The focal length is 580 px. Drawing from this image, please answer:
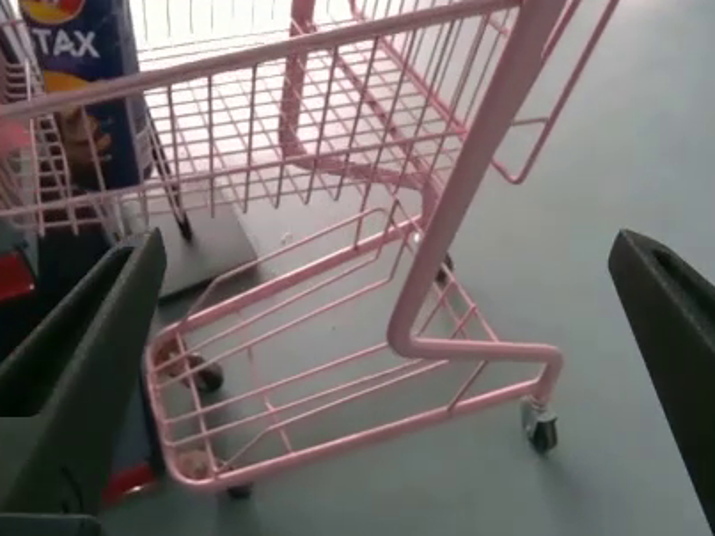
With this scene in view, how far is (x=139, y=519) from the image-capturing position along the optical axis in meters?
0.893

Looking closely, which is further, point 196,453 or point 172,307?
point 172,307

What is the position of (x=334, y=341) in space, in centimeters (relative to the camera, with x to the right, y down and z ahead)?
(-4.6, 14.0, 110.7)

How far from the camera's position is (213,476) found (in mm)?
803

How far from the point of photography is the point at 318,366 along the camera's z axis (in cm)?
107.3

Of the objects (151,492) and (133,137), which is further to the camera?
(151,492)

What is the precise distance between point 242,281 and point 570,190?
795 millimetres

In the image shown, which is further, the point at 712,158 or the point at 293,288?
the point at 712,158

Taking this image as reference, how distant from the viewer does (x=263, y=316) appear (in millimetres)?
1106

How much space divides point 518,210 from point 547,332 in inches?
12.95

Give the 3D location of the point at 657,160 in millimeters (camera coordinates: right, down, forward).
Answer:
(742, -267, 1466)

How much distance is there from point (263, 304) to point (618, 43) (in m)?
1.408

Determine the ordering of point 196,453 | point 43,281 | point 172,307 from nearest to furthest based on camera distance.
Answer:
point 43,281 < point 196,453 < point 172,307

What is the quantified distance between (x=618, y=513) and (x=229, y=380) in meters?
0.678

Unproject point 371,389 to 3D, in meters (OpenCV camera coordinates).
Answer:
(0.023, 0.213, 1.023)

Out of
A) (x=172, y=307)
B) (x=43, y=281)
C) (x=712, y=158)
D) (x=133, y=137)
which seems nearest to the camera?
(x=133, y=137)

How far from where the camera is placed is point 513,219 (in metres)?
1.332

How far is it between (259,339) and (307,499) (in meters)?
0.300

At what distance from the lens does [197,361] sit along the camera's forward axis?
3.234 feet

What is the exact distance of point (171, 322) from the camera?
1135mm

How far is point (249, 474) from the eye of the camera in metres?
0.818

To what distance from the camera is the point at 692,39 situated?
1.822m

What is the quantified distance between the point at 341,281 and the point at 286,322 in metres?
0.146
